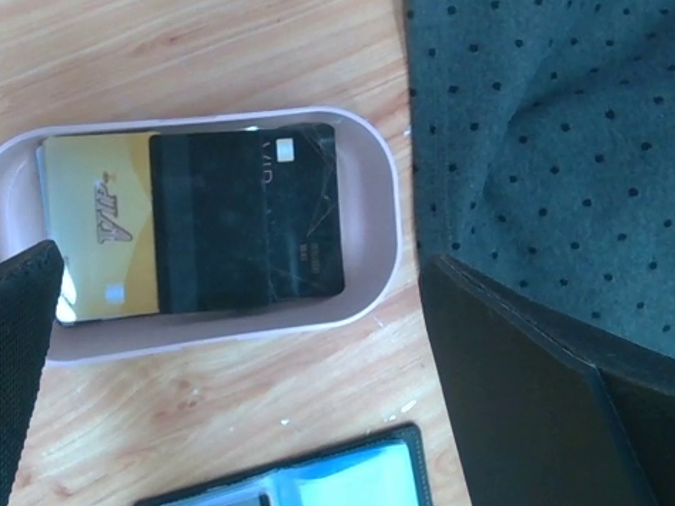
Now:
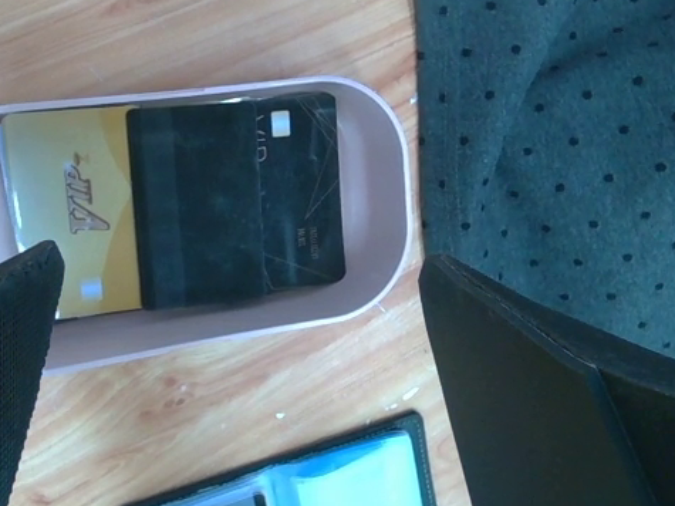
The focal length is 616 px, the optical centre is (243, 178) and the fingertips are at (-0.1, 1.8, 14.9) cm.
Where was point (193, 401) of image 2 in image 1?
[204, 404]
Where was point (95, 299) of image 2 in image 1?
[118, 303]
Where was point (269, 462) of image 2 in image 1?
[274, 466]
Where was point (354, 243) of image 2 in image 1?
[352, 260]
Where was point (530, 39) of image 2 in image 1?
[509, 76]
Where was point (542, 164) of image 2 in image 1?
[526, 190]
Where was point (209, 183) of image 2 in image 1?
[221, 201]
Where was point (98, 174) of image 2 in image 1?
[124, 191]
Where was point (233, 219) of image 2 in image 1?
[242, 234]
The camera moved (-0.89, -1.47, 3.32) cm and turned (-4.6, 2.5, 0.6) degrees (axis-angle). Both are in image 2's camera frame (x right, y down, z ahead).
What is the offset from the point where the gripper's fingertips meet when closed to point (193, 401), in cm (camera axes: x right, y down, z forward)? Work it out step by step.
Same point in image 1: (204, 404)
Lens distortion: small
With the camera's turn undone = (204, 404) rotated by (4.6, -2.5, -0.6) degrees = (180, 351)
Disparity in y = 351 - 401 = -50 px
Pixels from centre = 351 - 178 = 173 px
Depth = (focal length · move down - pixels from centre · move ahead) / disparity = (616 · (-1.47) - 173 · 3.32) / (-50) = (-905.52 - 574.36) / (-50) = -1479.88 / (-50) = 29.6 cm
Right of the camera = (x - centre x) · depth / focal length = (193 - 243) · 29.6 / 616 = -2.4 cm
Down from the camera = (y - centre y) · depth / focal length = (401 - 178) · 29.6 / 616 = 10.7 cm
From the fingertips = (right, down, depth) - fingertips = (-2.4, 10.7, 29.6) - (-0.1, 1.8, 14.9) = (-2.3, 8.9, 14.7) cm
Between the fingers? no
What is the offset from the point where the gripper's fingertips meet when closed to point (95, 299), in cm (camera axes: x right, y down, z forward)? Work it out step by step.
Same point in image 1: (118, 303)
Lens distortion: small
With the camera's turn undone = (118, 303) rotated by (4.6, -2.5, -0.6) degrees = (93, 255)
Disparity in y = 255 - 299 = -44 px
Pixels from centre = 255 - 178 = 77 px
Depth = (focal length · move down - pixels from centre · move ahead) / disparity = (616 · (-1.47) - 77 · 3.32) / (-44) = (-905.52 - 255.64) / (-44) = -1161.16 / (-44) = 26.4 cm
Right of the camera = (x - centre x) · depth / focal length = (95 - 243) · 26.4 / 616 = -6.3 cm
Down from the camera = (y - centre y) · depth / focal length = (299 - 178) · 26.4 / 616 = 5.2 cm
From the fingertips = (right, down, depth) - fingertips = (-6.3, 5.2, 26.4) - (-0.1, 1.8, 14.9) = (-6.2, 3.4, 11.5) cm
Between the fingers? no
